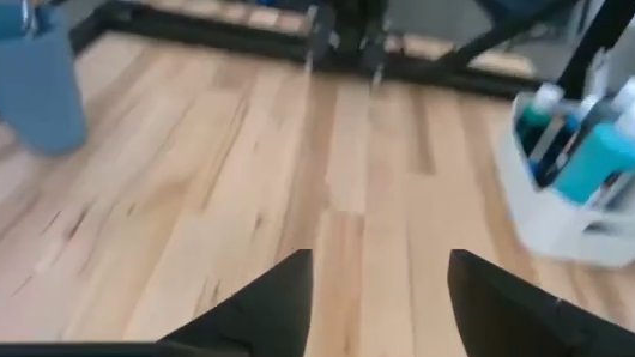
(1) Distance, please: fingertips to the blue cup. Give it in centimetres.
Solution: 38.3
